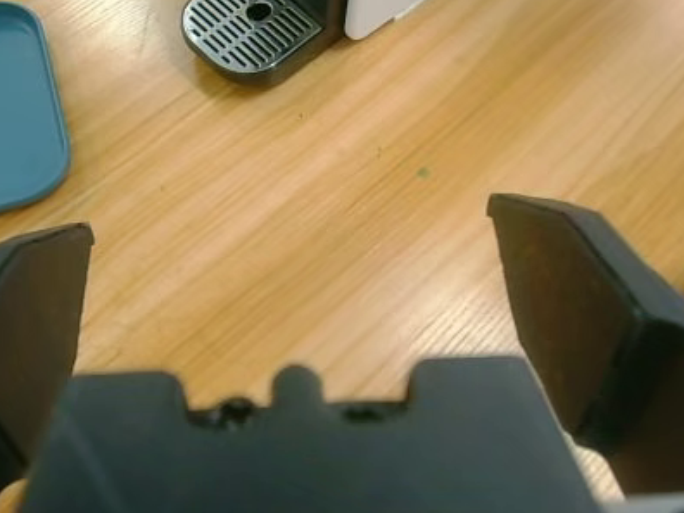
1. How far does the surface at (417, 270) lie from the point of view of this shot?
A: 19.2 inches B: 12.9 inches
B
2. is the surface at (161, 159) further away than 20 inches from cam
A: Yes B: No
B
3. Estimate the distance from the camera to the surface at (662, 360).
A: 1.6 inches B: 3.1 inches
B
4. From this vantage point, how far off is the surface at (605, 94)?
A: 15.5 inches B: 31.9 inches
A
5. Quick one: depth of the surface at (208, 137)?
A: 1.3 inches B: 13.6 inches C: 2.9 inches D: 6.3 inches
B
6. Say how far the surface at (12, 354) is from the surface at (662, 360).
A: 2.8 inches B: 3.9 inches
B
